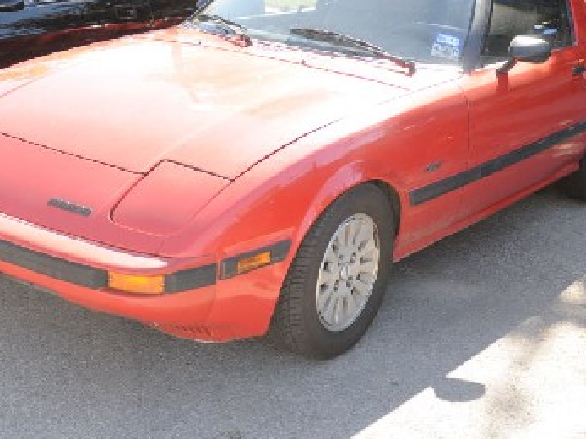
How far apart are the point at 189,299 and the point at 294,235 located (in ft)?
1.54

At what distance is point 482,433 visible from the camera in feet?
12.4

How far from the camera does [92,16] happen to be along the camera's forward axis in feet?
22.4

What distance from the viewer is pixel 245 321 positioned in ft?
12.2

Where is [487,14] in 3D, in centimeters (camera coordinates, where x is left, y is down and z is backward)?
(-87, -92, -501)

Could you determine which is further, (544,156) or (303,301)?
(544,156)

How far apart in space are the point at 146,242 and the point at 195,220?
0.17 metres

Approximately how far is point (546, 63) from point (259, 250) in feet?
7.58

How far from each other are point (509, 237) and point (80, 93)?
2493 millimetres

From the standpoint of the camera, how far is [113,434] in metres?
3.59

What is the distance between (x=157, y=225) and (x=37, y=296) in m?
1.27

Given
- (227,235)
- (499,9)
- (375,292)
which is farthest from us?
(499,9)

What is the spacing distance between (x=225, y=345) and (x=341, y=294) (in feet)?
1.65

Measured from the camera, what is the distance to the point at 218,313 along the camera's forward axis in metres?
3.62

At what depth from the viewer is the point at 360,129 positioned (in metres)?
4.07

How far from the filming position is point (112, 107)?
13.6 feet

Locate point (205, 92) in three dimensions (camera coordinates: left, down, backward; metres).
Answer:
(0.34, -0.50, -4.28)

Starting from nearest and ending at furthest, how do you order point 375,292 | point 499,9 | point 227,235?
point 227,235
point 375,292
point 499,9

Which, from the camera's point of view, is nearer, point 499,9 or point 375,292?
point 375,292

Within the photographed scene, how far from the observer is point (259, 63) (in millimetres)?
4660

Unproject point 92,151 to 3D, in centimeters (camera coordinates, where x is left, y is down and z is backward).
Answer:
(70, -24, -383)

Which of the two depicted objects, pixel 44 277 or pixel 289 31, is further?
pixel 289 31

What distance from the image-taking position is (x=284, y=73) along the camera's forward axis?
4.51m
